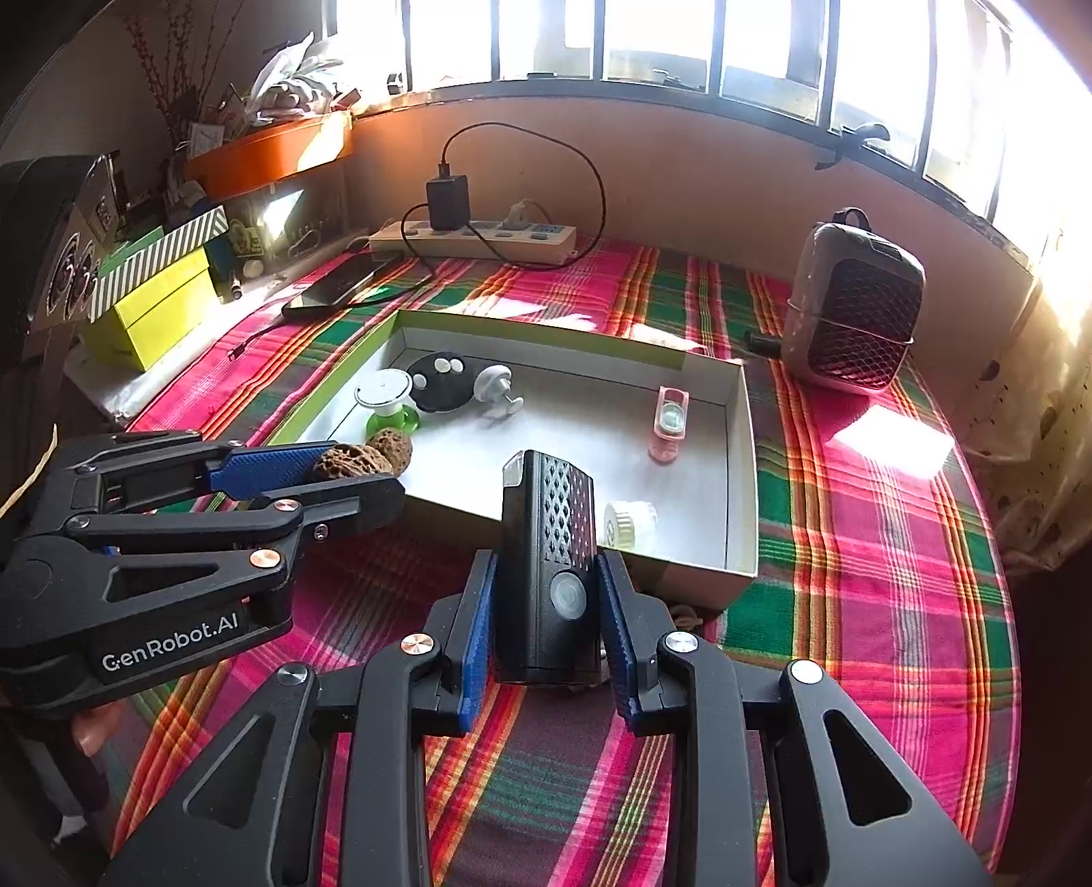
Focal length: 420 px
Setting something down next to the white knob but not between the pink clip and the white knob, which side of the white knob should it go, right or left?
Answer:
left
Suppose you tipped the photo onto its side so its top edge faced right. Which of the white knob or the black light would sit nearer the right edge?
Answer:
the white knob
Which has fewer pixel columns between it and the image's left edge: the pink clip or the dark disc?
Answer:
the dark disc
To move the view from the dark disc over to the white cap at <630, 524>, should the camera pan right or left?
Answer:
right
